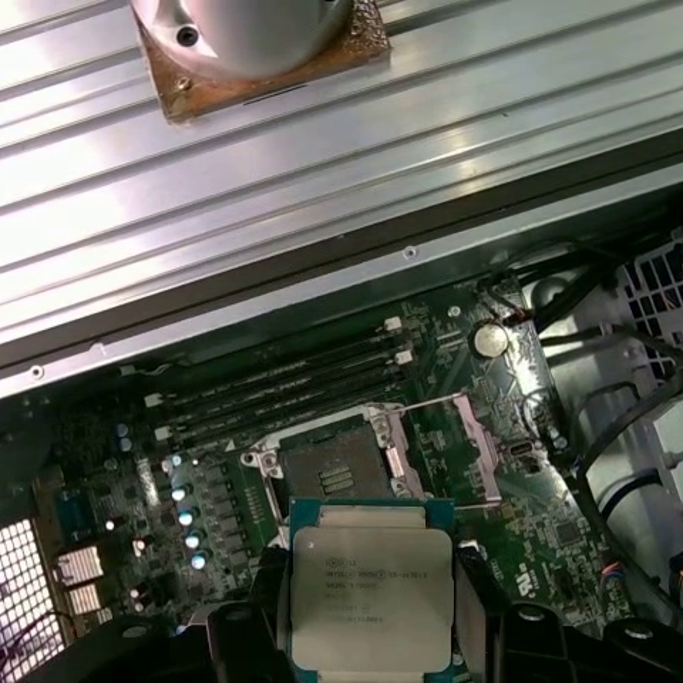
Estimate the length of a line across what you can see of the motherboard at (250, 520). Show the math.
Real span ≈ 30.2 cm
Edge pixels: (53, 565), (567, 449)
Apparent span = √((567 − 53)² + (565 − 449)²) = 527 px
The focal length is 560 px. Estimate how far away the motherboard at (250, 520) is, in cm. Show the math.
Distance = focal length × real span ÷ apparent span = 560 × 30.2 ÷ 527 = 32.1 cm
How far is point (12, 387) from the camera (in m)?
0.196
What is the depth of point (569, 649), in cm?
9.8
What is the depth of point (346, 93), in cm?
38.0
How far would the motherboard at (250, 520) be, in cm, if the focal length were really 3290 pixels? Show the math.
Distance = focal length × real span ÷ apparent span = 3290 × 30.2 ÷ 527 = 188.5 cm
